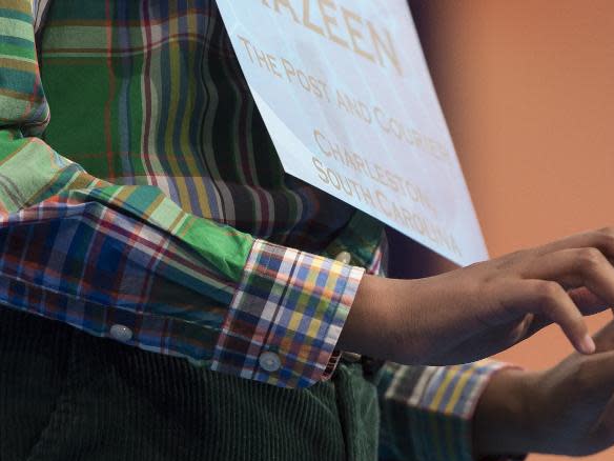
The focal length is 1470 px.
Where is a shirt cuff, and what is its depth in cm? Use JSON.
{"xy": [286, 317], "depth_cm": 76.5}
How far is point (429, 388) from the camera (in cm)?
113.6
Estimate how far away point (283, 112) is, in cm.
82.3
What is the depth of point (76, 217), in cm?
74.6
